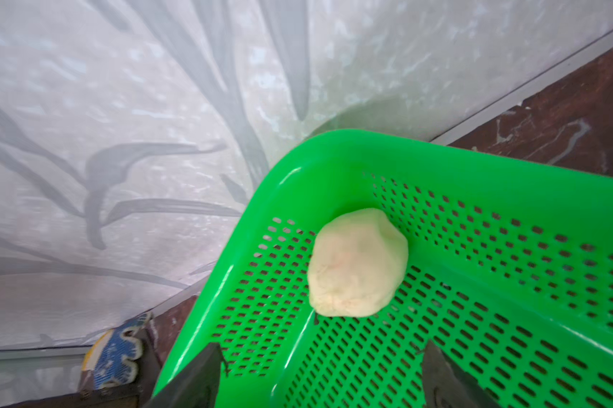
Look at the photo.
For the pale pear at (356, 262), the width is 6.8 centimetres.
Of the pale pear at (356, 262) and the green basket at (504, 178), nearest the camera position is the green basket.
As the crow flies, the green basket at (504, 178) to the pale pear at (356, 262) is 8.9 centimetres.
